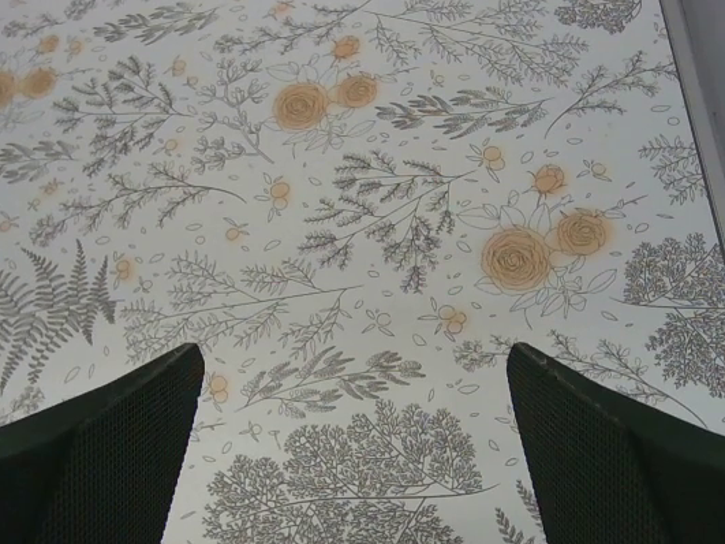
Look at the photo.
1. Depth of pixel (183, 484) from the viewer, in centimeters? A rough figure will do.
Somewhere near 30 cm.
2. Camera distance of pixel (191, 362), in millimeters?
The depth is 139 mm.
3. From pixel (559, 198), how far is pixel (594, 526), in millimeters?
Somewhere around 257 mm.
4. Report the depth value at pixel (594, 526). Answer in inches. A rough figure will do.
It's about 4 in away.
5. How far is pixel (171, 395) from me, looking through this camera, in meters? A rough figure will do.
Looks like 0.12 m.
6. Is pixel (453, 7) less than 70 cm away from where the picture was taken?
yep
